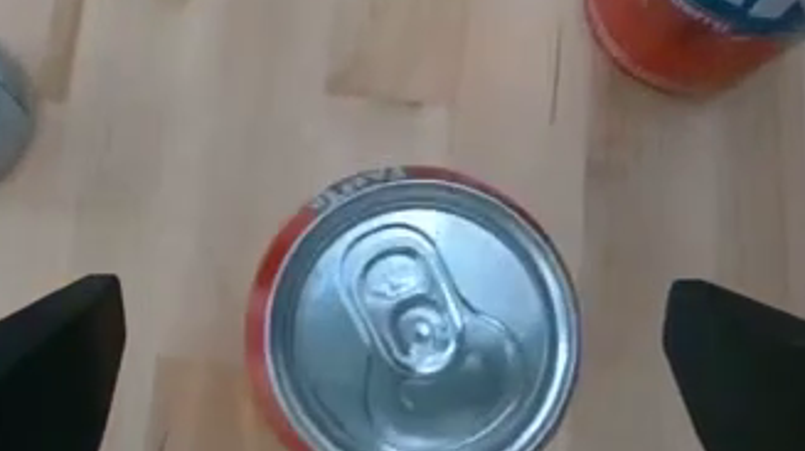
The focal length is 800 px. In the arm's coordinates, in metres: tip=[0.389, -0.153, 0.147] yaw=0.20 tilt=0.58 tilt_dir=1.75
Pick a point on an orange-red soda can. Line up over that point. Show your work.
Orange-red soda can: at (409, 336)
Where the gripper would land: (382, 322)
Offset right in the image: about 0.005 m
Offset up in the image: about -0.002 m
Image right, in the arm's axes = (cos(yaw), sin(yaw)) = (cos(0.20), sin(0.20)) = (0.980, 0.199)
Image up, in the arm's axes = (-sin(yaw), cos(yaw)) = (-0.199, 0.980)
Move = offset right * image right + offset up * image up = 0.005 * (0.980, 0.199) + (-0.002) * (-0.199, 0.980) = (0.005, -0.001) m
Target = tip + move = (0.389, -0.153) + (0.005, -0.001) = (0.394, -0.154) m
Length of the move = sqrt(0.005^2 + (-0.001)^2) = 0.005 m
Lined up before the move (within 0.02 m)? 0.005 < 0.02, so yes
